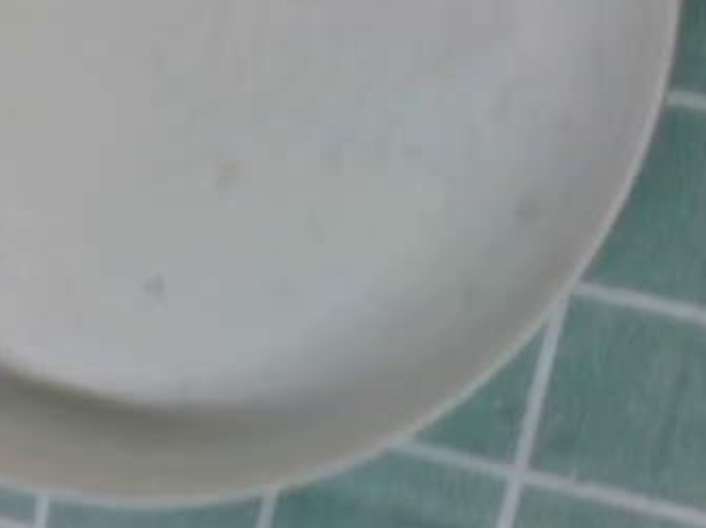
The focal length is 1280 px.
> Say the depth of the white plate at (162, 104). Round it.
Approx. 12 inches.
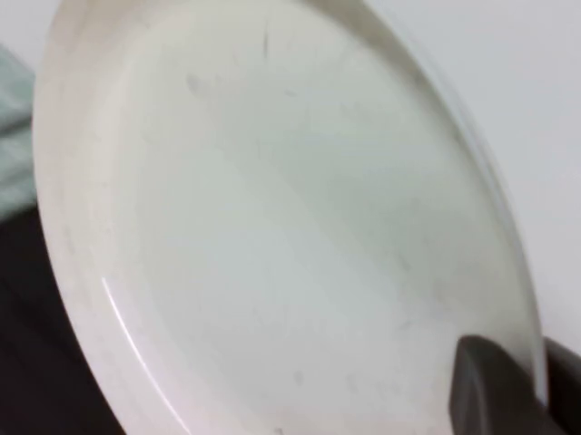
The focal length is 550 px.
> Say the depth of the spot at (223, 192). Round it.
Approx. 6 inches.
